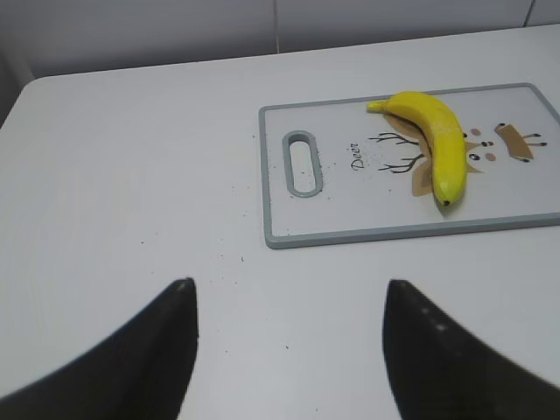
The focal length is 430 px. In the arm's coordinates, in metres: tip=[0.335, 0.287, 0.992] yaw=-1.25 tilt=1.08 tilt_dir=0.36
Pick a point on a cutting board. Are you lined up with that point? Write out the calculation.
Cutting board: at (346, 171)
Spot straight below the gripper: below the image
Offset right in the image: about 0.052 m
Offset up in the image: about 0.283 m
Image right, in the arm's axes = (cos(yaw), sin(yaw)) = (cos(-1.25), sin(-1.25)) = (0.315, -0.949)
Image up, in the arm's axes = (-sin(yaw), cos(yaw)) = (0.949, 0.315)
Move = offset right * image right + offset up * image up = 0.052 * (0.315, -0.949) + 0.283 * (0.949, 0.315) = (0.285, 0.040) m
New position = tip + move = (0.335, 0.287) + (0.285, 0.040) = (0.620, 0.327) m
Distance to move = sqrt(0.285^2 + 0.040^2) = 0.288 m
Lined up (within 0.02 m)? 0.288 >= 0.02, so no
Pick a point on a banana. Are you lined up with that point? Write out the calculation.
Banana: at (426, 111)
Spot straight below the gripper: below the image
Offset right in the image: about 0.146 m
Offset up in the image: about 0.345 m
Image right, in the arm's axes = (cos(yaw), sin(yaw)) = (cos(-1.25), sin(-1.25)) = (0.315, -0.949)
Image up, in the arm's axes = (-sin(yaw), cos(yaw)) = (0.949, 0.315)
Move = offset right * image right + offset up * image up = 0.146 * (0.315, -0.949) + 0.345 * (0.949, 0.315) = (0.373, -0.030) m
New position = tip + move = (0.335, 0.287) + (0.373, -0.030) = (0.708, 0.257) m
Distance to move = sqrt(0.373^2 + (-0.030)^2) = 0.374 m
Lined up (within 0.02 m)? 0.374 >= 0.02, so no
